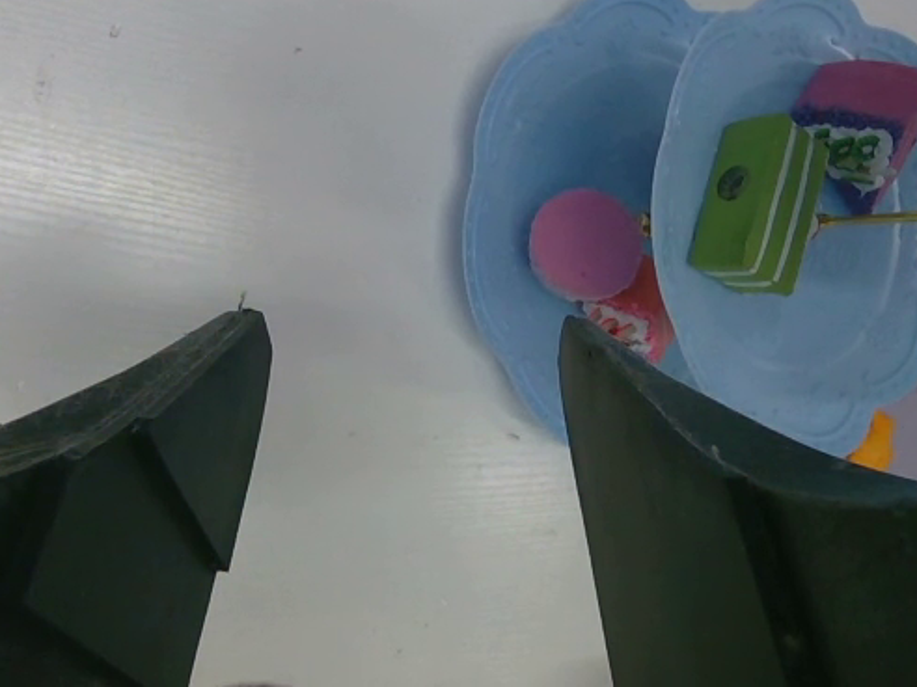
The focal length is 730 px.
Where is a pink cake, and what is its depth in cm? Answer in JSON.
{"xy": [867, 108], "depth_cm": 29.8}
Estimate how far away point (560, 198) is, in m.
0.360
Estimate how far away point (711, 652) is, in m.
0.072
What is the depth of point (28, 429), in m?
0.084
